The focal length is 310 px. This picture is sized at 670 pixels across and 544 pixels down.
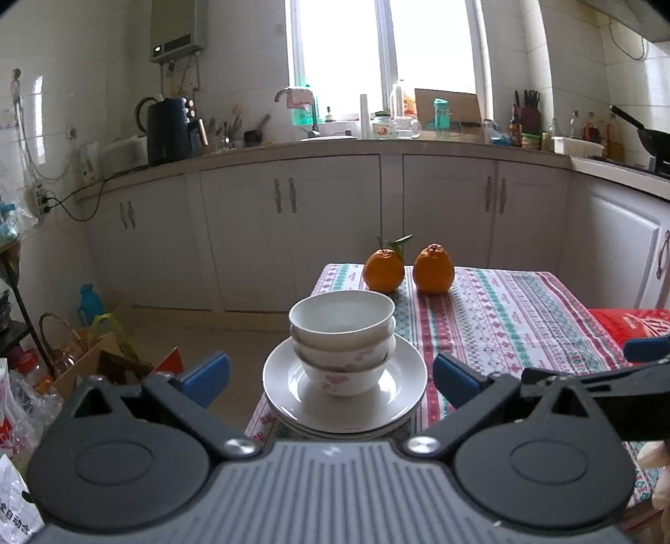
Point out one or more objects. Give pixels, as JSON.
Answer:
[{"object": "bright window", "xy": [385, 55]}]

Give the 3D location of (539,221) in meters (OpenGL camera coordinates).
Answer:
(0.873, 0.251, -1.085)

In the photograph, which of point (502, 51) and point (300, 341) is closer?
point (300, 341)

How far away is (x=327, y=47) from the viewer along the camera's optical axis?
1390mm

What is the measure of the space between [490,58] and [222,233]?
167.2cm

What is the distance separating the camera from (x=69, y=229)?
1.203 meters

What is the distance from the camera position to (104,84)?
4.124 feet

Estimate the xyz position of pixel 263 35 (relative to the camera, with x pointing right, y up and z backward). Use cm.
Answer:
(-37.6, 135.1, -129.0)

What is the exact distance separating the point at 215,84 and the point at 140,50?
687mm

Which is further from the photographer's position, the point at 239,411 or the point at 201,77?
the point at 201,77

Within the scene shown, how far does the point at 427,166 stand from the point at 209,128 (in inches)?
47.54

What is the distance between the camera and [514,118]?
1.255 meters

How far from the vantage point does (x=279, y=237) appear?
4.161 feet

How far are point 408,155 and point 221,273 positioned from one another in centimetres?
95.5

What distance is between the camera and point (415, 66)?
1384 mm

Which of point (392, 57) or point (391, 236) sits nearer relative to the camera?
point (391, 236)

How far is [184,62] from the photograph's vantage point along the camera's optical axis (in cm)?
135.4

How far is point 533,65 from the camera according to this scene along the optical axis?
1107mm
